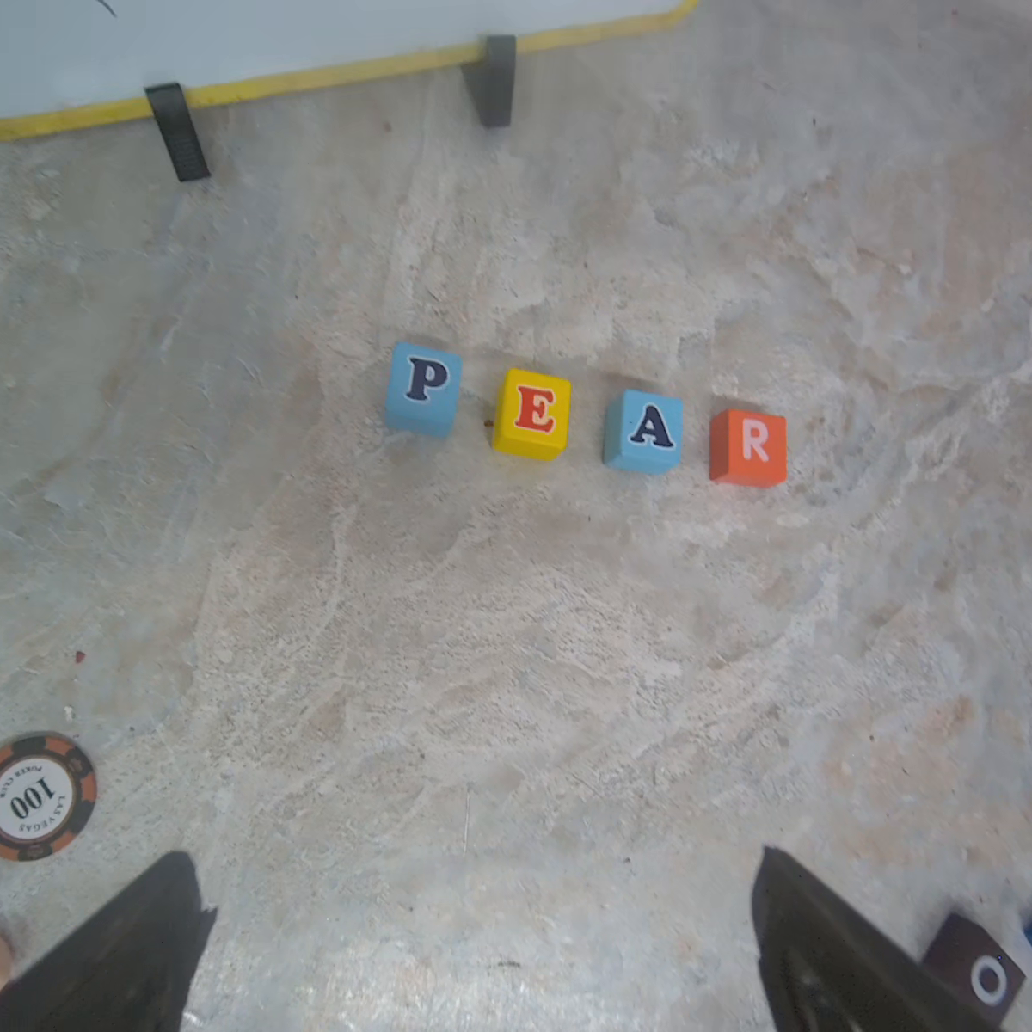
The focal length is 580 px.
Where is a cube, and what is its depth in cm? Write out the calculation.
Position in the image: (420, 402)
Edges: (389, 383), (460, 397)
Size in pixels = sqrt((460 - 389)^2 + (397 - 383)^2) = 72 px
Physical size: about 2.9 cm
Distance = focal length * physical size / size in pixels = 580 * 2.9 / 72 = 23.4 cm
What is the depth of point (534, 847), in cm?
23.6
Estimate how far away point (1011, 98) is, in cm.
33.2
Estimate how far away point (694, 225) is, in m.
0.284
